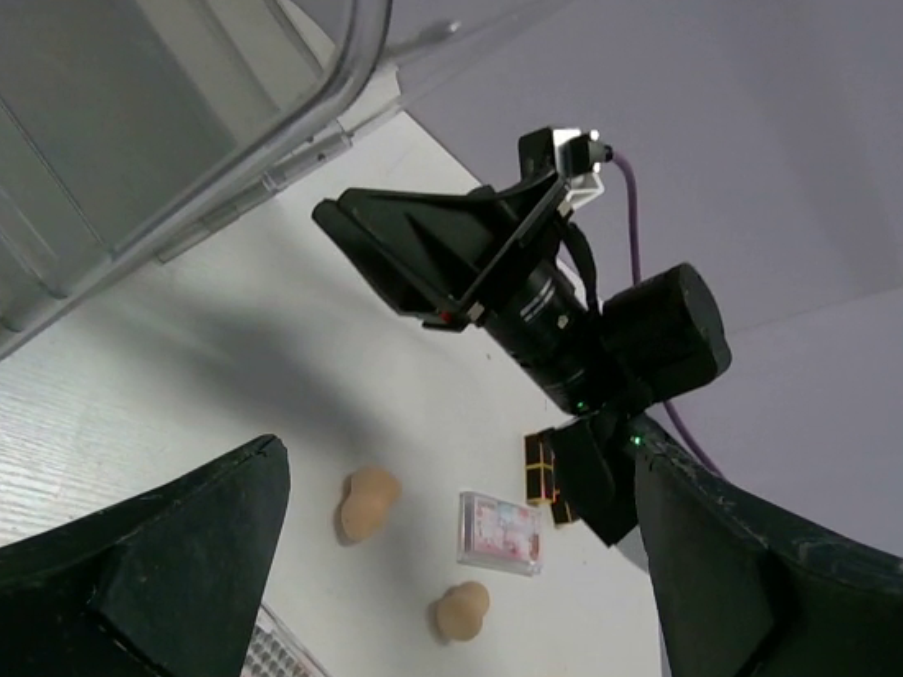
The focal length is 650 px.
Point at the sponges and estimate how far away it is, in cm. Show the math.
Location: (365, 501)
Edge pixels: (347, 536), (384, 469)
Span in pixels = sqrt((384 - 347)^2 + (536 - 469)^2) = 77 px
Real span: about 5.6 cm
Depth = focal length * real span / span in pixels = 650 * 5.6 / 77 = 47.3 cm
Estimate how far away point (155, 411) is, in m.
0.39
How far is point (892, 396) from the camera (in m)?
0.84
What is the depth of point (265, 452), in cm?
13.6
